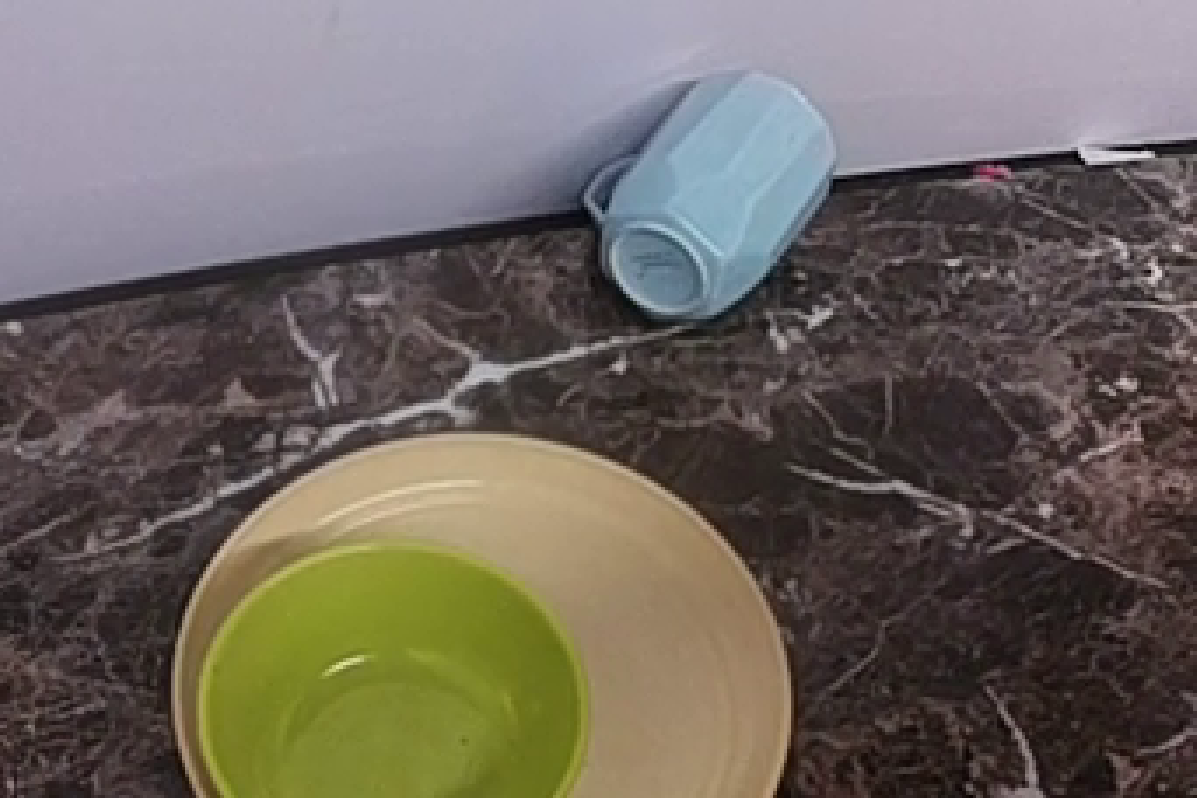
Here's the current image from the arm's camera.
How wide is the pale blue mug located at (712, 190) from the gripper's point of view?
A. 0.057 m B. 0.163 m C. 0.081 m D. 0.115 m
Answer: C
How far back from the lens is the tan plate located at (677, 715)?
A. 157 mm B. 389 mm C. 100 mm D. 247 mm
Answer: B
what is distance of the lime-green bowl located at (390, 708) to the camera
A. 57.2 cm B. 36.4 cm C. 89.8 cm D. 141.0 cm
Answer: B
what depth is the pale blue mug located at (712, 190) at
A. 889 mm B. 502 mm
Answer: B
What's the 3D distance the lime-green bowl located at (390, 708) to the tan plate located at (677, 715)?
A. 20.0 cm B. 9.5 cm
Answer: B
